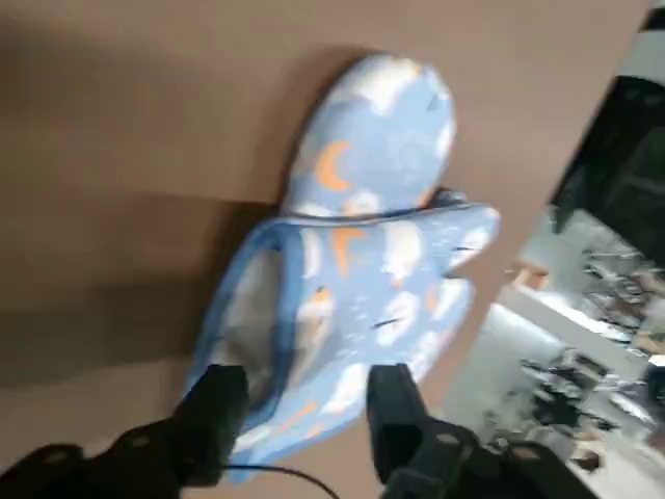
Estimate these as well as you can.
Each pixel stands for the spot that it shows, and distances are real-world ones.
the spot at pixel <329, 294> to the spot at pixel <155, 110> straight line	96mm
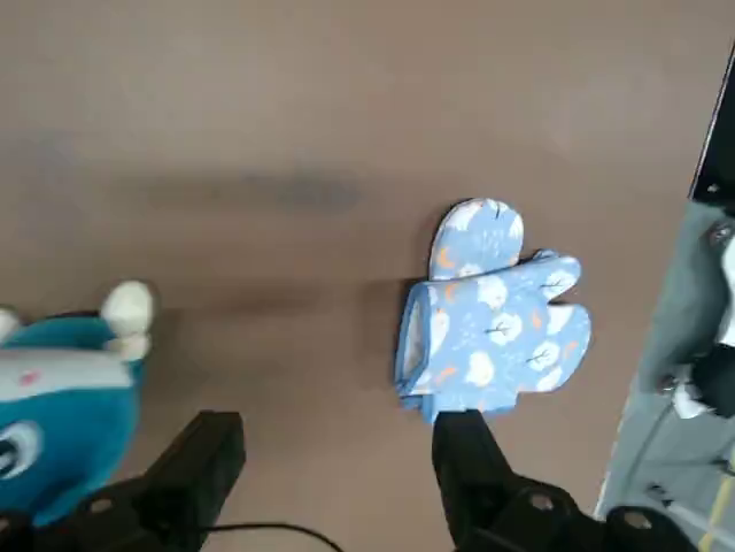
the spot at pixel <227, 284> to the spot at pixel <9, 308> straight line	168mm
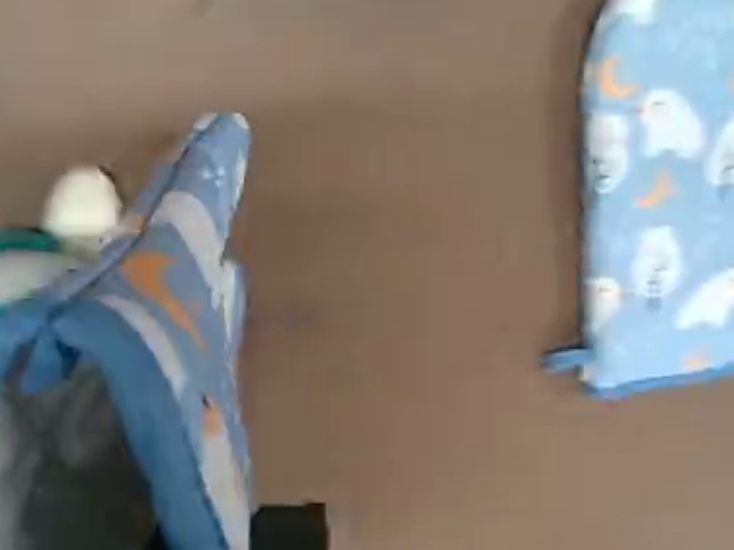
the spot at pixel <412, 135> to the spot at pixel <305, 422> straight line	185mm
